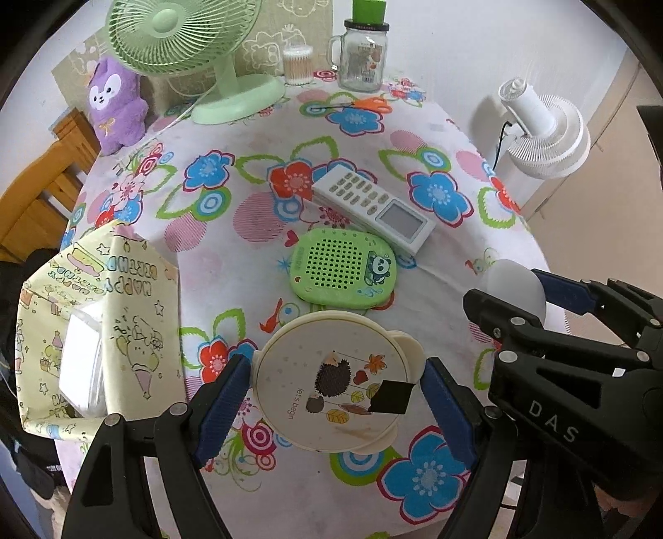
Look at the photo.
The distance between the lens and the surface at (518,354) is 6.9 centimetres.
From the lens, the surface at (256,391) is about 10.9 centimetres away.
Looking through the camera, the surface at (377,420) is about 11.0 centimetres away.
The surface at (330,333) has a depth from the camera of 10.8 centimetres.
